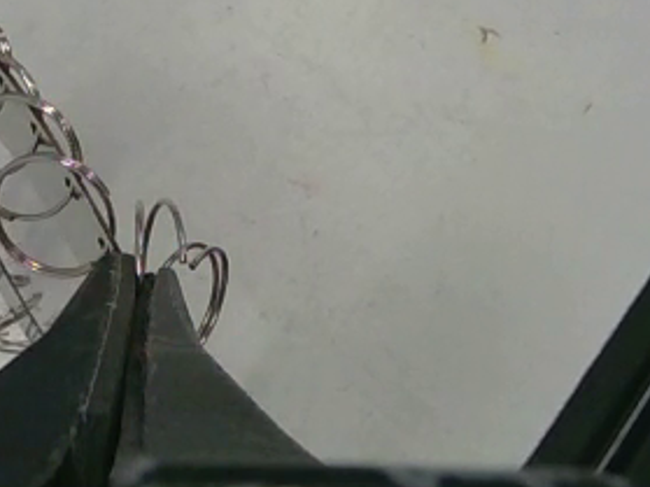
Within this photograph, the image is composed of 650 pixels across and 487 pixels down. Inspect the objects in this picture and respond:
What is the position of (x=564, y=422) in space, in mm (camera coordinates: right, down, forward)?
(87, 66, 363)

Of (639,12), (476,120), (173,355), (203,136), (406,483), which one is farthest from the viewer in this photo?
(639,12)

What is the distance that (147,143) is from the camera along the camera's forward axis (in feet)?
1.139

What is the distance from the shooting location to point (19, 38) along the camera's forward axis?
344mm

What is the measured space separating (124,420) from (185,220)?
0.263 metres

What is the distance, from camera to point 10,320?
1.058ft

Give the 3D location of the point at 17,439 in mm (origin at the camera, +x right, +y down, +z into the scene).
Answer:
(-26, 17, 77)

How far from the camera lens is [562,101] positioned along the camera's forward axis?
0.388m

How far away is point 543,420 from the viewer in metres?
0.360

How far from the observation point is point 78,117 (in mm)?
343

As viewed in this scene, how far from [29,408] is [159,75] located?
284 mm

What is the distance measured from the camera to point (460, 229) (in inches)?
14.47

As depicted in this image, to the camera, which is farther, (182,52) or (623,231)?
(623,231)

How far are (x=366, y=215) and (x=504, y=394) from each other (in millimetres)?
83

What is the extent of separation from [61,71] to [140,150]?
1.77 inches

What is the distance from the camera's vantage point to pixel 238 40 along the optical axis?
1.192ft

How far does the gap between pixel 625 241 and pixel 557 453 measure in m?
0.087

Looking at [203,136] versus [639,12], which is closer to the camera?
[203,136]

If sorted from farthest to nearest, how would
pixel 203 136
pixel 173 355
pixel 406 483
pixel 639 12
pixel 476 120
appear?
pixel 639 12, pixel 476 120, pixel 203 136, pixel 173 355, pixel 406 483

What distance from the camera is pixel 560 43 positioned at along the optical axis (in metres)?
0.393

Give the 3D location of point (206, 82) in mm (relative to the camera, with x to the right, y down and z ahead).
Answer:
(-47, -63, 357)

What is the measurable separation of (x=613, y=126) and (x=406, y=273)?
10.8 centimetres

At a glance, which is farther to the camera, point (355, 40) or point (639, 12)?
point (639, 12)
